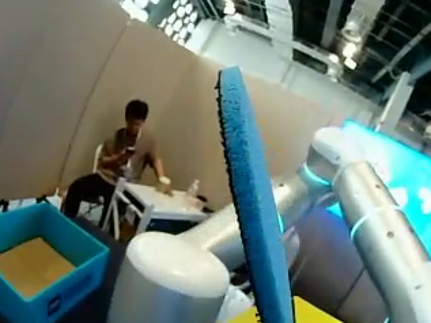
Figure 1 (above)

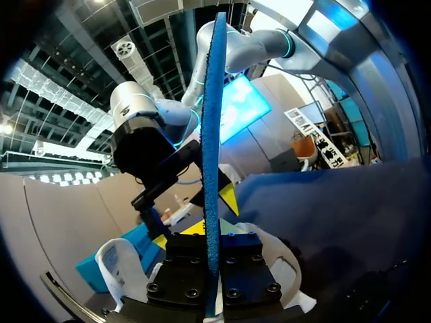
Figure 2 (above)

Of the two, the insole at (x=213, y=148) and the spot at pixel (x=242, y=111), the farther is the spot at pixel (x=242, y=111).
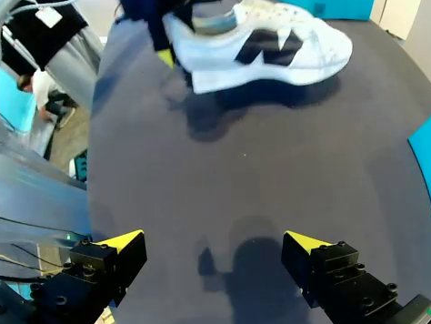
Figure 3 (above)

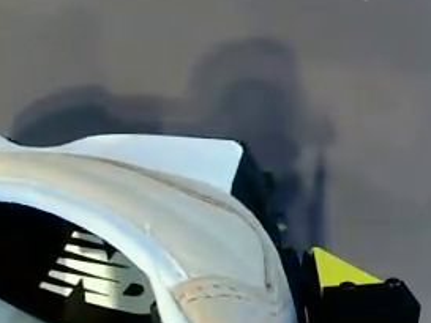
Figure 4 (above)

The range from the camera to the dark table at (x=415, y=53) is 1 foot.
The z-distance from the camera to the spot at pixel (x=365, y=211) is 1 foot.
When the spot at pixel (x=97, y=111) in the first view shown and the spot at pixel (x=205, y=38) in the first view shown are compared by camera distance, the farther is the spot at pixel (x=205, y=38) in the first view shown.
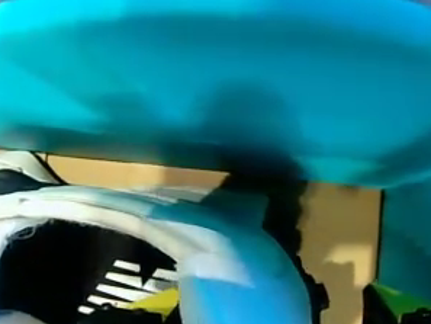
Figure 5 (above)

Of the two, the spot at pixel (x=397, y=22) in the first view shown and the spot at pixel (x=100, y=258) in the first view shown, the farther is the spot at pixel (x=397, y=22) in the first view shown.
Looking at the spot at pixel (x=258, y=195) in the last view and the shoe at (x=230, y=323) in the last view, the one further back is the spot at pixel (x=258, y=195) in the last view.
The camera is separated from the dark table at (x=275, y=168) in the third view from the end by 1 foot.
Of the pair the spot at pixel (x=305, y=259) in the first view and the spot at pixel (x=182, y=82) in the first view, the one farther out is the spot at pixel (x=182, y=82) in the first view.
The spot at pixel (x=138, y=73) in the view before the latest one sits 1 foot from the camera.
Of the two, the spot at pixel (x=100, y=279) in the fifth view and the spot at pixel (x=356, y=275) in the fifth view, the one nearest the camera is the spot at pixel (x=100, y=279) in the fifth view.
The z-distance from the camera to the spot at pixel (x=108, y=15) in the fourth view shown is 1 foot.
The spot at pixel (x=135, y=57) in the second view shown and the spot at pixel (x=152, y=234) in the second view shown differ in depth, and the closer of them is the spot at pixel (x=152, y=234) in the second view shown.
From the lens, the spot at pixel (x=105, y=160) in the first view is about 8 feet away.
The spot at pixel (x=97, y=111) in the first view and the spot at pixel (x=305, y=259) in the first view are 7 feet apart.
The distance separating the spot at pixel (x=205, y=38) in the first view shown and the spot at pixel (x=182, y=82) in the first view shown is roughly 19 feet.
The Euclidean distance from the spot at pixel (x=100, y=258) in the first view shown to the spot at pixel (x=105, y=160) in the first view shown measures 6 feet.
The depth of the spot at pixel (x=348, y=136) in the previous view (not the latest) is 1 foot.
